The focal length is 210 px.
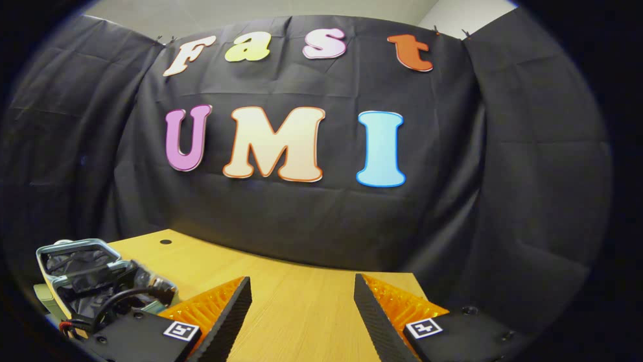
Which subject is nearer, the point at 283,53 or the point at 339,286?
the point at 339,286

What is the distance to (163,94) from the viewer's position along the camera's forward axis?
2.506 ft

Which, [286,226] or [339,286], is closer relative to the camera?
[339,286]

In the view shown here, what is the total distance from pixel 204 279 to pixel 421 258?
2.699ft

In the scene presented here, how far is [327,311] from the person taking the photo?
1.469ft

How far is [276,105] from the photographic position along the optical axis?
767 millimetres

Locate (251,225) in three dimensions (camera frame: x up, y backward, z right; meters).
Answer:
(-0.197, -0.764, -0.274)

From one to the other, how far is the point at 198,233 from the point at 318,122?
2.428ft

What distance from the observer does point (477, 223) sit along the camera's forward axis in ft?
2.33

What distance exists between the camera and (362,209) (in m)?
0.74

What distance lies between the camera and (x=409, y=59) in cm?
75.1

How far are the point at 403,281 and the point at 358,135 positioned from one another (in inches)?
25.10

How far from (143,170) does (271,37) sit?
997mm

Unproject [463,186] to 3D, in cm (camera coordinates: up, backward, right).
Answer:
(-2.1, -72.6, 59.4)

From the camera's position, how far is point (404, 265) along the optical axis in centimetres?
76.1

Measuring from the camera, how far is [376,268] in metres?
0.74

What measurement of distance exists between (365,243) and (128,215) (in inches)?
48.62

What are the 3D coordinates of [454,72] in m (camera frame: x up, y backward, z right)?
(0.595, -0.724, 0.655)

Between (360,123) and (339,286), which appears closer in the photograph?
(339,286)

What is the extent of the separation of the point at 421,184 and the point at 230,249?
2.641 feet

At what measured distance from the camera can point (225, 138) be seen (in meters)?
0.76
